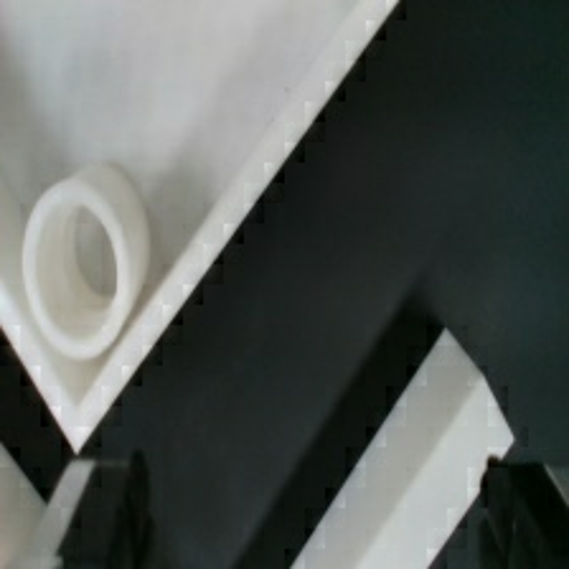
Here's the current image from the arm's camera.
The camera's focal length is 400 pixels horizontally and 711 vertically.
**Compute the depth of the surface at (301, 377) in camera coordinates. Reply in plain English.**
Approximately 16.8 cm.

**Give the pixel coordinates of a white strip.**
(433, 445)

